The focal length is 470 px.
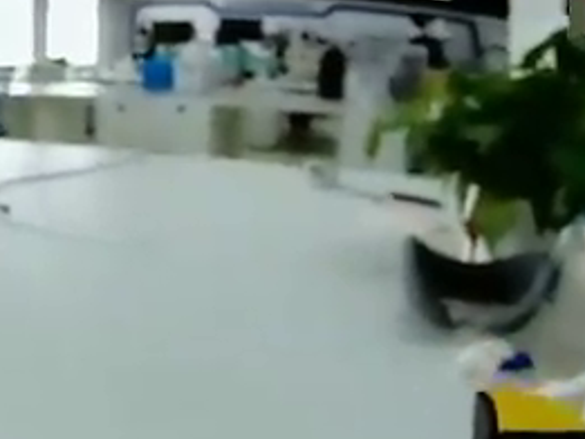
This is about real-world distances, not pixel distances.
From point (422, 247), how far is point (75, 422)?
36.6 cm

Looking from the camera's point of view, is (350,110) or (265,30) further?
(265,30)

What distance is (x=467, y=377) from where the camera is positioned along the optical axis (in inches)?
15.66

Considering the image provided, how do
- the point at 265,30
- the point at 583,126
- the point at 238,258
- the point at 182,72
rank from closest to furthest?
the point at 583,126
the point at 238,258
the point at 182,72
the point at 265,30

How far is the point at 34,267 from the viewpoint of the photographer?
51.6 cm

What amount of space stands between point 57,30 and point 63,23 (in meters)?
0.105

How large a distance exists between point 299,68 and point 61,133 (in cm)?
197.1

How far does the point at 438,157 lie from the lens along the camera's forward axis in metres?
0.538

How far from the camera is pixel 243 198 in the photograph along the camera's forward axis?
87.8cm

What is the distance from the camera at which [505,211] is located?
18.43 inches

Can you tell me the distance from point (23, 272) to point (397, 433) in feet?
1.457

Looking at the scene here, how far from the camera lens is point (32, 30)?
4296 millimetres

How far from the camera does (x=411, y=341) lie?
45.4 centimetres

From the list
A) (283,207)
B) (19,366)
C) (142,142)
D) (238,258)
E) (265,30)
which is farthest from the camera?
(265,30)

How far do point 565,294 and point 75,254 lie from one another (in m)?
0.565

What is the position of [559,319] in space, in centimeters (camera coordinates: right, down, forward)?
(25.5, 9.9, 39.4)

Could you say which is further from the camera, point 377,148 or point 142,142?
point 142,142

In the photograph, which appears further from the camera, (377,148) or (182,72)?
(182,72)

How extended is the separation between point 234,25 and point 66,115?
216.2cm

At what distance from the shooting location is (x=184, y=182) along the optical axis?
954mm

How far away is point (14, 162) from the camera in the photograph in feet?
3.270

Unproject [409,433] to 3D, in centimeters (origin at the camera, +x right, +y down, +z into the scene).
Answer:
(9.3, 16.3, 33.1)

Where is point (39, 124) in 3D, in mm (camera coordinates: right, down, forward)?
(-1876, -689, 3125)
